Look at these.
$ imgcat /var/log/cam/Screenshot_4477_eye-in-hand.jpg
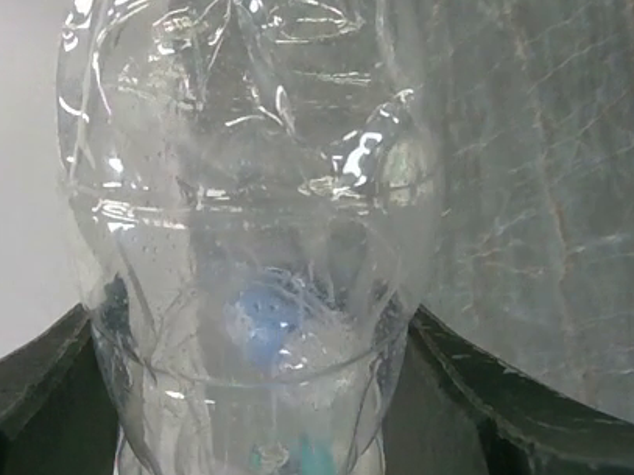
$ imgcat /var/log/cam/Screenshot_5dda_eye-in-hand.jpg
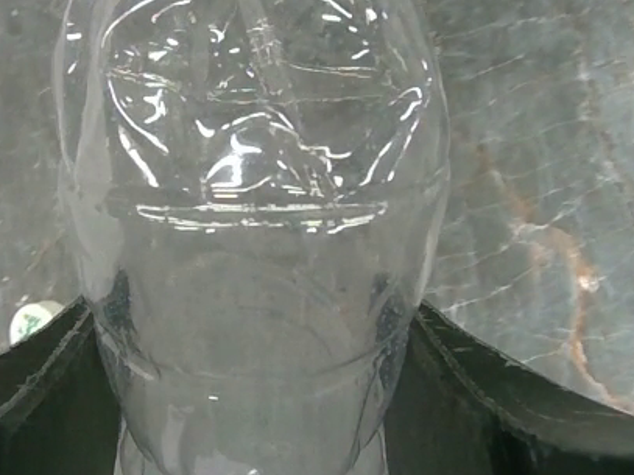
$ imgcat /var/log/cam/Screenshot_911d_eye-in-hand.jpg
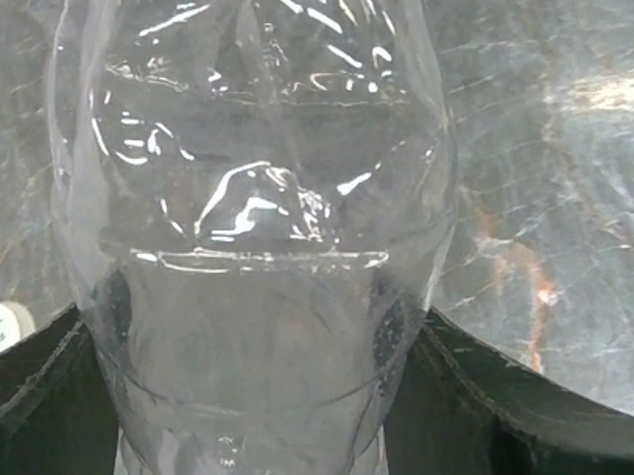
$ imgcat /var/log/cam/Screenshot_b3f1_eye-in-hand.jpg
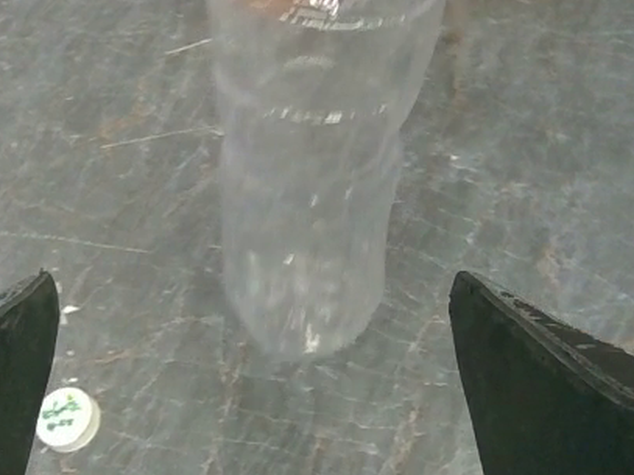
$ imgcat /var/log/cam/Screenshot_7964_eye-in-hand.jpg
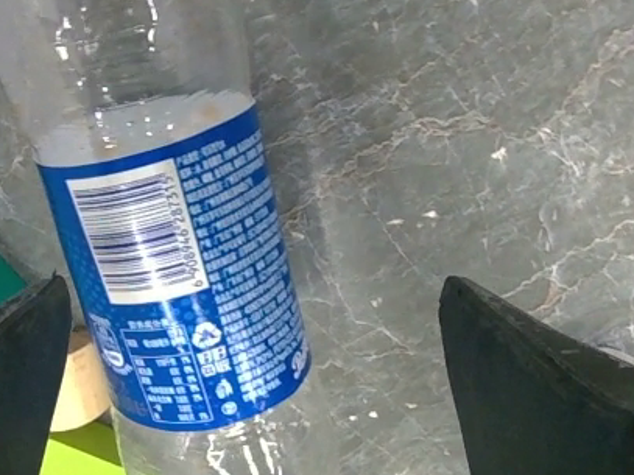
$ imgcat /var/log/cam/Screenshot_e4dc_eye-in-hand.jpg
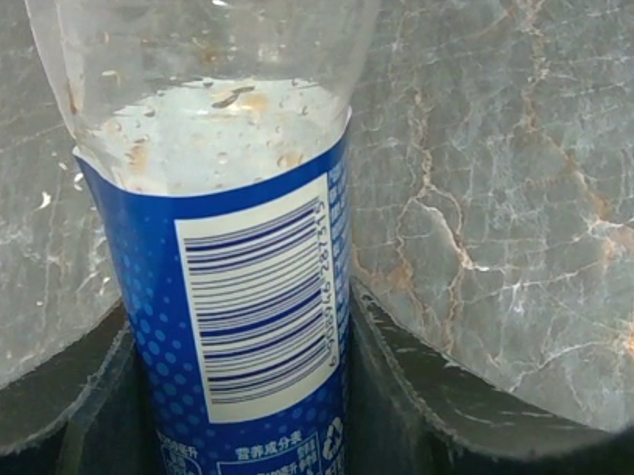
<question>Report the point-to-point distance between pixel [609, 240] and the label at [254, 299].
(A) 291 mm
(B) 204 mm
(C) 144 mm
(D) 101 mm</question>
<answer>(B)</answer>
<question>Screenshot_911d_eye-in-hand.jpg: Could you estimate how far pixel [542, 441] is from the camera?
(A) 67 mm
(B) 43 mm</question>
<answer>(A)</answer>
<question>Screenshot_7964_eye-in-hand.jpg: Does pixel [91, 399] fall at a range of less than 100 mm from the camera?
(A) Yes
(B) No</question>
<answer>(B)</answer>
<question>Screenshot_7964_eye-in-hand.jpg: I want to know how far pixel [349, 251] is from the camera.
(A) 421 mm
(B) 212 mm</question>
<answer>(B)</answer>
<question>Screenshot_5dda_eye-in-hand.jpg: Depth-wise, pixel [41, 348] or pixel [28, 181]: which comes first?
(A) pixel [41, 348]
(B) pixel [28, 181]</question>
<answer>(A)</answer>
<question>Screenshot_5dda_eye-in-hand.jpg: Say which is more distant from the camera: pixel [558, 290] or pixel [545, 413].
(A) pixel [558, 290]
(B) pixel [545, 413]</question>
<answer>(A)</answer>
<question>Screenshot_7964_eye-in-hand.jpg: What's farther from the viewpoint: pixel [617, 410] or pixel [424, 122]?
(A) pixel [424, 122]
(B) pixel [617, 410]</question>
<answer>(A)</answer>
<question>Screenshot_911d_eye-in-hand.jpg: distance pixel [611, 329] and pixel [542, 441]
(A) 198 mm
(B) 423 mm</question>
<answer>(A)</answer>
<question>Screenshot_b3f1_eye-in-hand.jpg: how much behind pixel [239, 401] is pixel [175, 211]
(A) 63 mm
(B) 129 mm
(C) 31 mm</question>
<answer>(A)</answer>
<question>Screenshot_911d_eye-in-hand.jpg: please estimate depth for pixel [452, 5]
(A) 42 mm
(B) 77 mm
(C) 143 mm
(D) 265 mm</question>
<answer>(D)</answer>
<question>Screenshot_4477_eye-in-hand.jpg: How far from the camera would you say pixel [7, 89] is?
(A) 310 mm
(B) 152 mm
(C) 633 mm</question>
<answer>(C)</answer>
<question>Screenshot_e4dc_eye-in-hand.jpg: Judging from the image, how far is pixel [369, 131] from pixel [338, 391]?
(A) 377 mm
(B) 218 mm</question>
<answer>(B)</answer>
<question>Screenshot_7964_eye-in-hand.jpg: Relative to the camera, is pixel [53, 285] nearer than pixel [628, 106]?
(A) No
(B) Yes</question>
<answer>(B)</answer>
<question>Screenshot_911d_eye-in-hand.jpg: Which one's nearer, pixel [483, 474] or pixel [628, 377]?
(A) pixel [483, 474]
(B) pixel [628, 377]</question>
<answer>(A)</answer>
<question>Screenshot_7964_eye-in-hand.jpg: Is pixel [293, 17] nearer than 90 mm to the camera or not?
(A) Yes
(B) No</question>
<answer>(B)</answer>
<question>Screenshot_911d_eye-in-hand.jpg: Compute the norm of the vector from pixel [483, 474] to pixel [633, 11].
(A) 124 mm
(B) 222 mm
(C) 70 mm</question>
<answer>(B)</answer>
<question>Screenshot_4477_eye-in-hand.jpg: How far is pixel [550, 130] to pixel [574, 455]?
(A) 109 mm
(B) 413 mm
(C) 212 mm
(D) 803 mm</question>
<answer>(C)</answer>
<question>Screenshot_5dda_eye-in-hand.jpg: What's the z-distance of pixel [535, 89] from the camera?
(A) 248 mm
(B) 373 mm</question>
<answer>(A)</answer>
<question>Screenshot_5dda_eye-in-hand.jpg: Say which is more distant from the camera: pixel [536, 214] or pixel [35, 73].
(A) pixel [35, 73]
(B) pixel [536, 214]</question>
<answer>(A)</answer>
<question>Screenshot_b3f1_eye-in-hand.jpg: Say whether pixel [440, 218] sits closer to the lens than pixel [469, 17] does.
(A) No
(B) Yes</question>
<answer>(B)</answer>
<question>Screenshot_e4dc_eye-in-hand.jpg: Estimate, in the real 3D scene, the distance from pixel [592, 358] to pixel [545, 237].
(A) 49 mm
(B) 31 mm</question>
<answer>(A)</answer>
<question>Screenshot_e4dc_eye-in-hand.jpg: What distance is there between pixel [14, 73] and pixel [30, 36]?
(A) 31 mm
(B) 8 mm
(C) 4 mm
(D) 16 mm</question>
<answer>(A)</answer>
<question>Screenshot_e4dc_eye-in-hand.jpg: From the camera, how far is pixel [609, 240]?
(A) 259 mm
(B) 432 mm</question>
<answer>(A)</answer>
